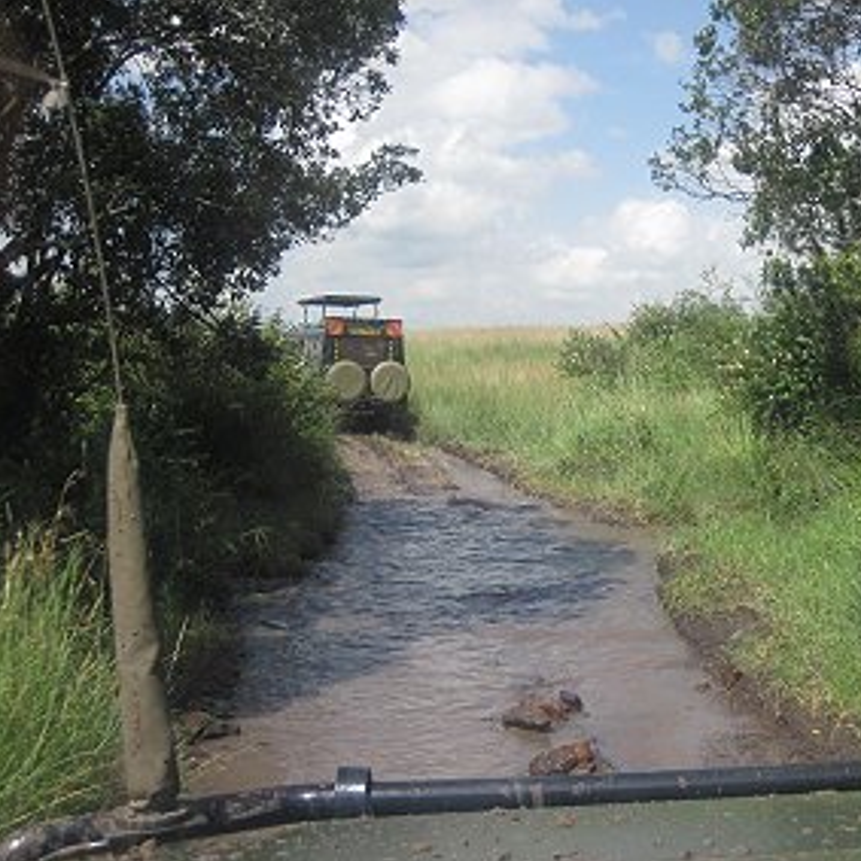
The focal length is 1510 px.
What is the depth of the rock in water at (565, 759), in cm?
685.5
